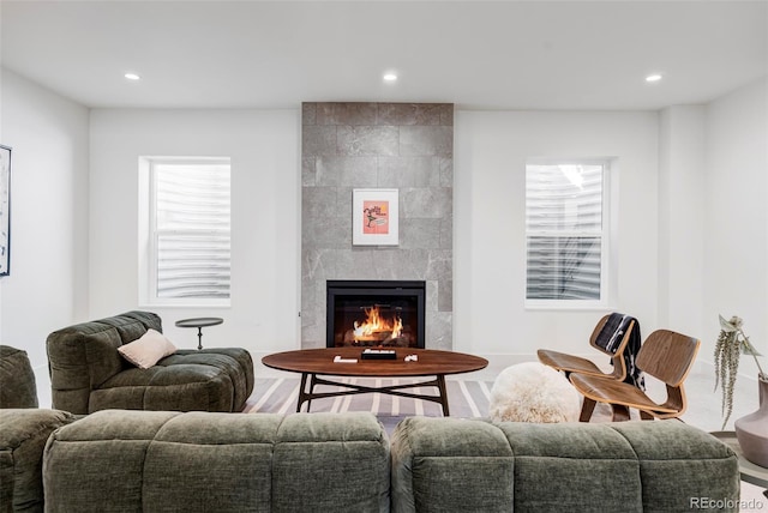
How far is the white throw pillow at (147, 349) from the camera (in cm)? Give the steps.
Edge pixels: (127, 361), (167, 337)
Real size ≈ 30.6 cm
Apparent size = √((167 − 127)² + (361 − 337)²) = 47 px
Focal length ≈ 440 px
Distance = focal length × real size ÷ apparent size = 440 × 30.6 ÷ 47 = 286.5 cm
